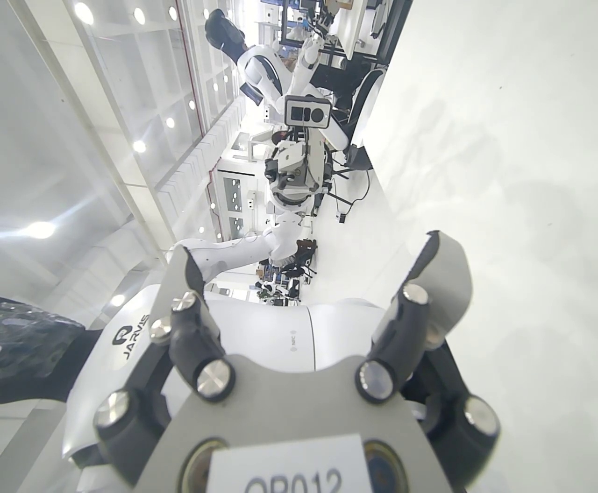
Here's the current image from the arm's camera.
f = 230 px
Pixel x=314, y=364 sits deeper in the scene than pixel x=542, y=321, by 0.24 m.
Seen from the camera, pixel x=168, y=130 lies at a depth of 4.80 m.
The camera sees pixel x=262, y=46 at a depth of 1.37 m.
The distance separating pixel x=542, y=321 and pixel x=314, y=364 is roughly 0.33 m.
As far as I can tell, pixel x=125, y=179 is 3.91 m from the camera.
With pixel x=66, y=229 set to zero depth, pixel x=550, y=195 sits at -3.05 m.
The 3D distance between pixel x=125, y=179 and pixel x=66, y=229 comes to 1.25 m.
